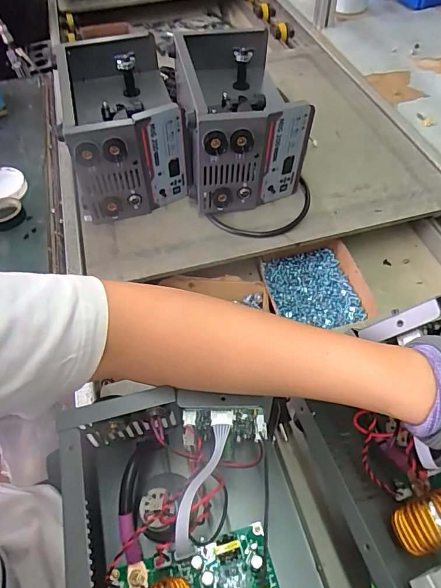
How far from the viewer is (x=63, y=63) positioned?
0.699 meters

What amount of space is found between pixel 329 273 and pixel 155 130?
34.4cm

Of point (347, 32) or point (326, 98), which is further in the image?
point (347, 32)

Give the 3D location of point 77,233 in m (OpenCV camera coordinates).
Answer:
(-0.225, -0.095, 0.660)

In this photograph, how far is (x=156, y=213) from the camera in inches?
26.72

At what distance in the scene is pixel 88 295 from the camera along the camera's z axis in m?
0.308

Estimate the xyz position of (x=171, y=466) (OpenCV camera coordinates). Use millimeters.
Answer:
(-45, 158, 385)

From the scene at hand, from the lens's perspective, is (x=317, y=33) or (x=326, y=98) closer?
(x=326, y=98)

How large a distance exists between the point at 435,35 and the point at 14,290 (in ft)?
3.836

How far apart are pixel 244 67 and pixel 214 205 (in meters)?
0.264

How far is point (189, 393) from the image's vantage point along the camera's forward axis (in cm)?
32.7

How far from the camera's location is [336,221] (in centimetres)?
66.6

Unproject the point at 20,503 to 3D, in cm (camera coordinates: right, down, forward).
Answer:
(-21.9, 22.9, 45.9)

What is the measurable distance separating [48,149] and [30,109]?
0.146m

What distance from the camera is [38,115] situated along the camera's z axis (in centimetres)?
85.8

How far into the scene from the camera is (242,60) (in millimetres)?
698

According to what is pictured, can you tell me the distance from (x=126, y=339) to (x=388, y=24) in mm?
1168

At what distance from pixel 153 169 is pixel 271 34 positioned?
77.3cm

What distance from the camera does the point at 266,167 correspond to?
0.636 metres

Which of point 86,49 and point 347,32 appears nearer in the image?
point 86,49

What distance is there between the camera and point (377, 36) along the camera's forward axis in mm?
1043

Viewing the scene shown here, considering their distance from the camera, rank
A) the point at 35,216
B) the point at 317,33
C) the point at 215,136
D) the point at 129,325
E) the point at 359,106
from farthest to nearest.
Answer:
the point at 317,33 > the point at 359,106 > the point at 35,216 > the point at 215,136 > the point at 129,325

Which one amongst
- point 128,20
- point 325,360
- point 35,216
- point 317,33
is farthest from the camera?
point 128,20
